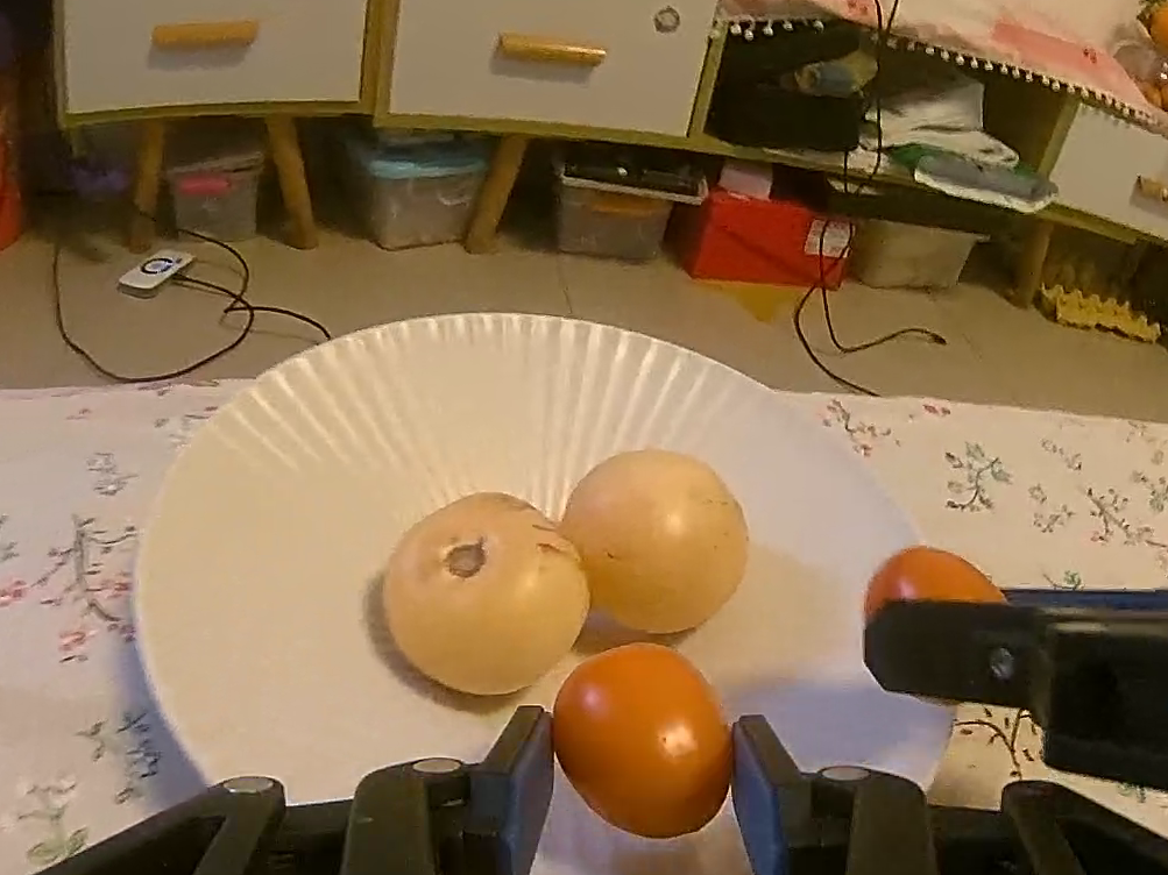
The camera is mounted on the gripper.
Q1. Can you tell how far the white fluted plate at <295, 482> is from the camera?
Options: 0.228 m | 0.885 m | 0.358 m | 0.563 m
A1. 0.228 m

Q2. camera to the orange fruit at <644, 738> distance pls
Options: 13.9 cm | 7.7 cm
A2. 13.9 cm

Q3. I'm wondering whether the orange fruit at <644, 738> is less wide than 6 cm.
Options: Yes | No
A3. Yes

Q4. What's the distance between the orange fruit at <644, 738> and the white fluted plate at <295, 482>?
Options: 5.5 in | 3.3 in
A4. 5.5 in

